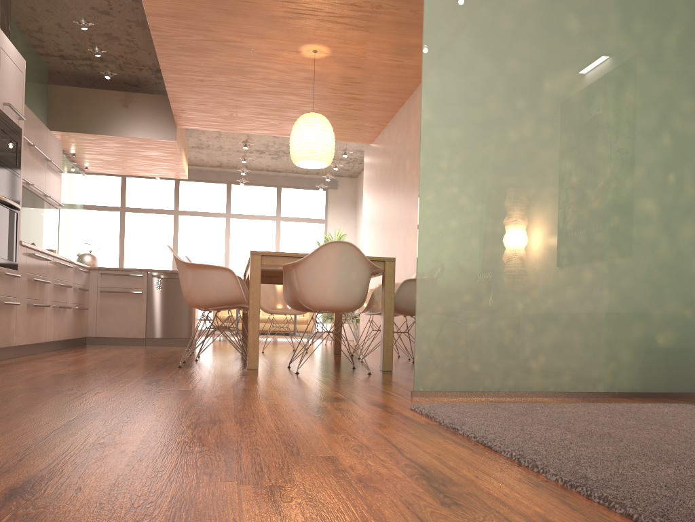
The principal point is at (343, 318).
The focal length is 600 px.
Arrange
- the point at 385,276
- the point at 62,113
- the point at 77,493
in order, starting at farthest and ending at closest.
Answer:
the point at 62,113 → the point at 385,276 → the point at 77,493

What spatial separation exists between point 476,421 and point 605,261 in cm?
144

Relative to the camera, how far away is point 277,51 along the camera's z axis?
5.48 m

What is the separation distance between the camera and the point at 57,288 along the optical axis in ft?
18.4

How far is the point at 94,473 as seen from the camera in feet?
4.24

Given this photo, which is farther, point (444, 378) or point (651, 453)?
point (444, 378)

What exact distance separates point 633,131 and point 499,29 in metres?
0.85

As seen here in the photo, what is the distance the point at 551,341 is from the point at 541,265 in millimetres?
375

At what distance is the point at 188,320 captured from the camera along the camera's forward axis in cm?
707

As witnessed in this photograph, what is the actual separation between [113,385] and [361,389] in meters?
1.22

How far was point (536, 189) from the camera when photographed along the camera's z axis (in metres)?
2.92

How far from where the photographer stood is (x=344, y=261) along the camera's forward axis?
3878 millimetres

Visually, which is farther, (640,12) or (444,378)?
(640,12)

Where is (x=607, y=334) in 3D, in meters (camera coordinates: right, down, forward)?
(1.32, 0.08, 2.99)

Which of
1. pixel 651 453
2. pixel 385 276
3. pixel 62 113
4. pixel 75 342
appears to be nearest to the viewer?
pixel 651 453

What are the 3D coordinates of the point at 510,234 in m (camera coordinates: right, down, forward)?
(0.81, -0.41, 2.89)

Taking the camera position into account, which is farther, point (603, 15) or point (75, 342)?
point (75, 342)

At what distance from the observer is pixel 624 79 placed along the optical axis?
9.87 feet

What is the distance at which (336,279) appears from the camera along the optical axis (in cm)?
389

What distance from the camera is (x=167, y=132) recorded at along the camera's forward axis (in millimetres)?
7718

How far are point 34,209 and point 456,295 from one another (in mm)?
6059

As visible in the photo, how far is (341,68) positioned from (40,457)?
5231 millimetres

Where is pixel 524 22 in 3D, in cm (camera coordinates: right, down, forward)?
(88, -144, 291)
